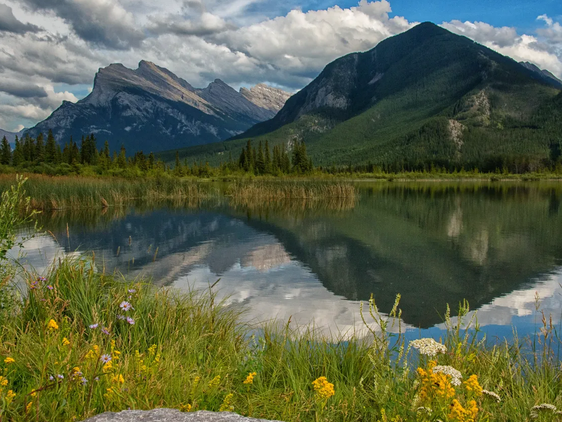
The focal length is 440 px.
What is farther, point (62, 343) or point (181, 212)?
point (181, 212)

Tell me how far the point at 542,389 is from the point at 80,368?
12.8ft

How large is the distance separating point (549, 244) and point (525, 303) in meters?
9.46

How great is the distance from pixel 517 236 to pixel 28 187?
28.7m

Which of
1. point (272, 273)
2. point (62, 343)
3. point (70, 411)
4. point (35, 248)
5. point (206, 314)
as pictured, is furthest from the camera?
point (35, 248)

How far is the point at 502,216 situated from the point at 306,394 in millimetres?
26306

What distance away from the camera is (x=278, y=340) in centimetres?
609

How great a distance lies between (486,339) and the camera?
23.6ft

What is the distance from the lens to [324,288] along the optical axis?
35.5ft

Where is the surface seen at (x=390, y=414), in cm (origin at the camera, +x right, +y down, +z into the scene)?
(82, 152, 331)

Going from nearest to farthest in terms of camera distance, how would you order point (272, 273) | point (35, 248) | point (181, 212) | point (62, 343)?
point (62, 343), point (272, 273), point (35, 248), point (181, 212)

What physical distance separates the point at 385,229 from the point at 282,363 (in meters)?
17.5

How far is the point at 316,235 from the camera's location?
1971 cm

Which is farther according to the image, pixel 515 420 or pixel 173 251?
pixel 173 251

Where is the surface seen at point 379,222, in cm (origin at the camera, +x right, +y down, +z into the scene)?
(542, 63, 2441)

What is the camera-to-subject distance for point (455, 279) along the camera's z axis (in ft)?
39.0

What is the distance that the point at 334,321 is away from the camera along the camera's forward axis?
8298mm

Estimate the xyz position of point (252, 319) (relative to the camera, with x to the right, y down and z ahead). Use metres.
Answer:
(-0.51, 1.93, 7.89)

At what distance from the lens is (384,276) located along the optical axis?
40.1 feet

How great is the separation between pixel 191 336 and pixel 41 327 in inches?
65.7

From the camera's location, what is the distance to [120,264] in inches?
529

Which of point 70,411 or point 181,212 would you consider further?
point 181,212

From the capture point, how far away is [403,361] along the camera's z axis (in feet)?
18.6
